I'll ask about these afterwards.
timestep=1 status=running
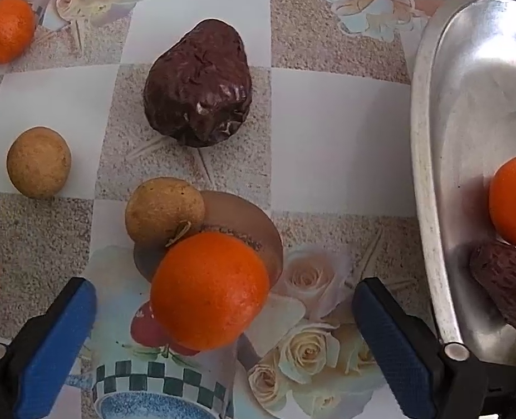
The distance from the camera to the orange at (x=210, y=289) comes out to 8.6 cm.
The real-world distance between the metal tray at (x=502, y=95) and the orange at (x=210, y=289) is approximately 17.7 cm.
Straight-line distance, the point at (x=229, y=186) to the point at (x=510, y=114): 15.6 cm.
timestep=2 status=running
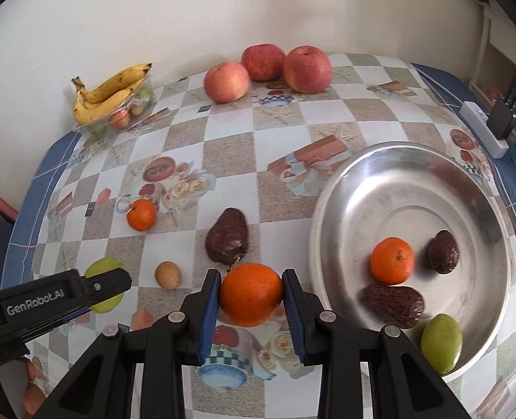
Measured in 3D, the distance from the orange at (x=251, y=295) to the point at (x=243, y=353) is 9.5 cm.
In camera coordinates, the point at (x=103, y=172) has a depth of 30.0 cm.
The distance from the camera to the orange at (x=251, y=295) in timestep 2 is 10.2 cm.
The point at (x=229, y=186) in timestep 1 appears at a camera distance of 12.4 cm.
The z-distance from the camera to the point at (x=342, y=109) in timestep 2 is 26.3 cm.
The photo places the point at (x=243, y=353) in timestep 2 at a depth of 15.5 cm.
